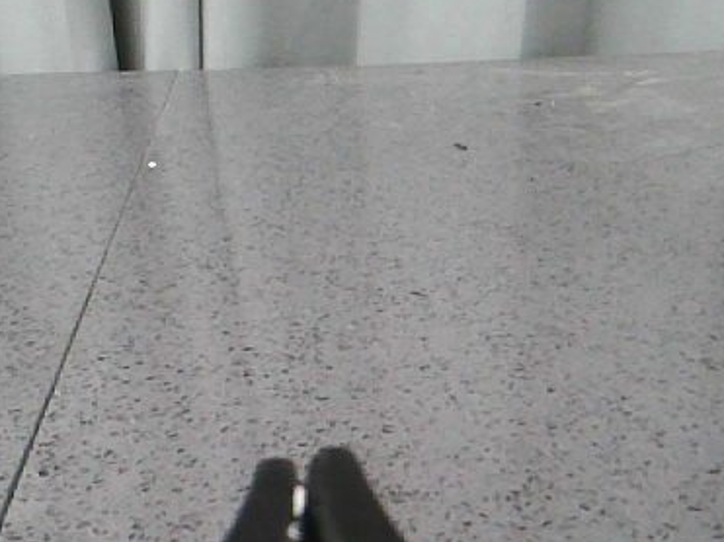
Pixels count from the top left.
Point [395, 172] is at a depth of 479 millimeters.
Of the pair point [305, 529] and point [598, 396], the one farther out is point [598, 396].
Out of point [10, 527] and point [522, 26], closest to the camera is point [10, 527].
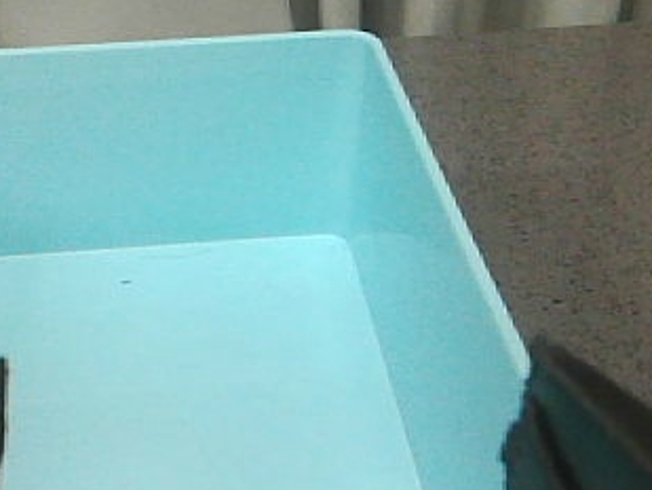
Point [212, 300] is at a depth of 440 millimeters.
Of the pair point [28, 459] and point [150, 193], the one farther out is point [150, 193].
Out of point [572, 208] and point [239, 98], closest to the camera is point [239, 98].
